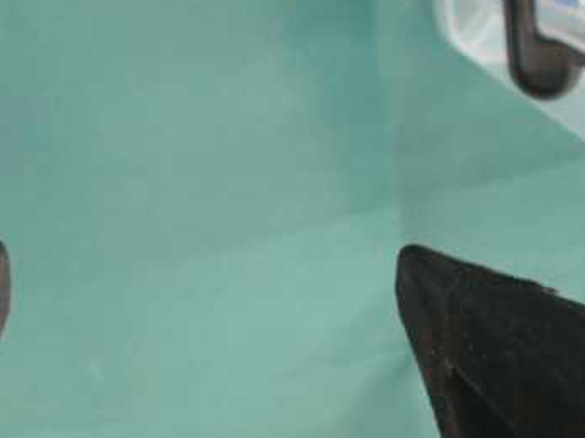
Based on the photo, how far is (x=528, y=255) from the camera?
1.576 ft

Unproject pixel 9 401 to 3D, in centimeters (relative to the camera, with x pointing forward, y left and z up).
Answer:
(44.5, 11.8, -7.7)

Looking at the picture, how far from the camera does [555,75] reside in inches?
14.09

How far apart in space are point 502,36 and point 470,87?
44mm

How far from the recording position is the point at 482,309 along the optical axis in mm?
129

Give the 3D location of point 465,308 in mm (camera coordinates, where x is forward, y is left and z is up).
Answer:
(134, -21, -11)

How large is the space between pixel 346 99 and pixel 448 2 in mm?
53

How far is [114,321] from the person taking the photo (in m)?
0.44

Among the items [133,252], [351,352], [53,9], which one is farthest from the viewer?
[351,352]

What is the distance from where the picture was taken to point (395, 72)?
433 mm

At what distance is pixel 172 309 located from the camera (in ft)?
1.47

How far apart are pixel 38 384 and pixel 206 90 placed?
14.3 cm

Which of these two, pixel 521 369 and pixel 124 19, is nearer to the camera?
pixel 521 369

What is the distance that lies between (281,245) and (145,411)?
0.309 feet

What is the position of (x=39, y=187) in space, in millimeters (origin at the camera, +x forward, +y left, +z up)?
(413, 98, 12)

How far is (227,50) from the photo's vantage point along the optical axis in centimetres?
41.2

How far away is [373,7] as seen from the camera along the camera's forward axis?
1.378ft

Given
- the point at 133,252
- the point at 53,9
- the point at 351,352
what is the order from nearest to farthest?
the point at 53,9 < the point at 133,252 < the point at 351,352

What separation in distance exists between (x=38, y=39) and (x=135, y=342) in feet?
0.44

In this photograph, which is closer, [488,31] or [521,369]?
[521,369]

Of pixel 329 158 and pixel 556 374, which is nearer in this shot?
pixel 556 374

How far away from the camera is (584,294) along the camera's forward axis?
49.5 cm

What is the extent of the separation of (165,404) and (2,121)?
144 mm
